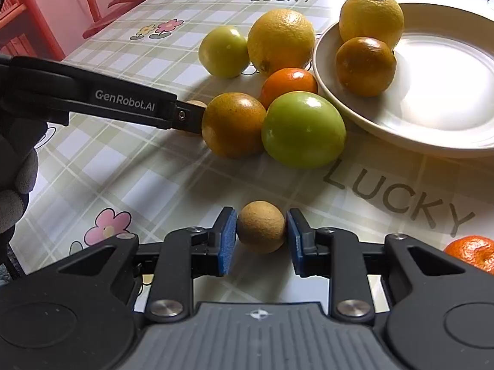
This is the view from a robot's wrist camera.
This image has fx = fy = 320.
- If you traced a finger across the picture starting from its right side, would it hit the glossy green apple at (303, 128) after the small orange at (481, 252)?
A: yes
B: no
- A: yes
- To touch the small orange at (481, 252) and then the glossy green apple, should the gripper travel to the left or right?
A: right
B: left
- B: left
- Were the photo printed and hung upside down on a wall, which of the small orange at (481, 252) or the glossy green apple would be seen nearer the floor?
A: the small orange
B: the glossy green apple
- B: the glossy green apple
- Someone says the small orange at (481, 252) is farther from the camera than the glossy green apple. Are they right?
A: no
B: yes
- A: no
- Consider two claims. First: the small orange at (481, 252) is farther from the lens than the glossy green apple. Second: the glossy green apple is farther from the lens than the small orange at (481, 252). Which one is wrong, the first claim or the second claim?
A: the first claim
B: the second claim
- A: the first claim
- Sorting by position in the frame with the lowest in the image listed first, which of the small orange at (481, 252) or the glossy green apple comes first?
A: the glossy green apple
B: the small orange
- B: the small orange
